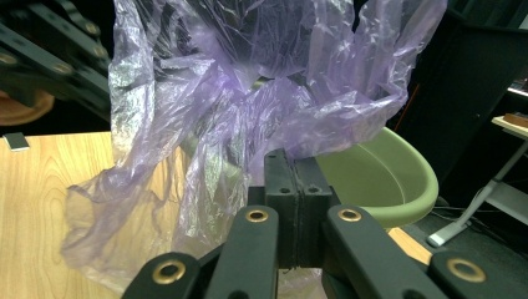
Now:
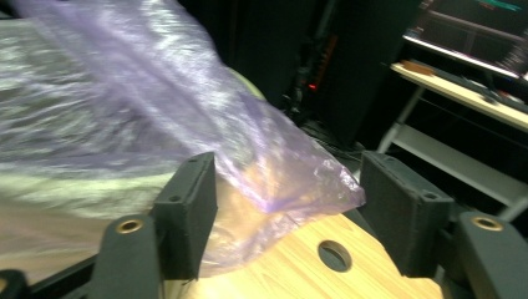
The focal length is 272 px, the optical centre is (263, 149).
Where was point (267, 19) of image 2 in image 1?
hidden
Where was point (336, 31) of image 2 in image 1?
[420, 80]
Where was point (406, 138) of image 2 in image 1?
[502, 198]
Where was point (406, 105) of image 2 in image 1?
[505, 161]
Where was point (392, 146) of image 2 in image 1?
[485, 205]
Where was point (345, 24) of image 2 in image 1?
[430, 73]
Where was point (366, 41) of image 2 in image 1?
[456, 91]
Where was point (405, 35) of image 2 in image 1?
[508, 87]
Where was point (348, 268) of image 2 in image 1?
out of view
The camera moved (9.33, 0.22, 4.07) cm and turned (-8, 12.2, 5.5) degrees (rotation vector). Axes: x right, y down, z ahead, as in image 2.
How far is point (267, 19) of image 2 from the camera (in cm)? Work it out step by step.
In image 1: hidden, so can't triangulate
Depth by eye ≈ 149.0 cm
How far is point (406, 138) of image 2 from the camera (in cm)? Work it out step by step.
In image 1: (502, 198)
Lens distortion: small
With the camera's turn undone = (502, 198) rotated by (8, -12.2, -5.5) degrees = (414, 138)
Disparity in x = 414 − 406 = 8 px, too small to triangulate
Depth by eye ≈ 174.8 cm
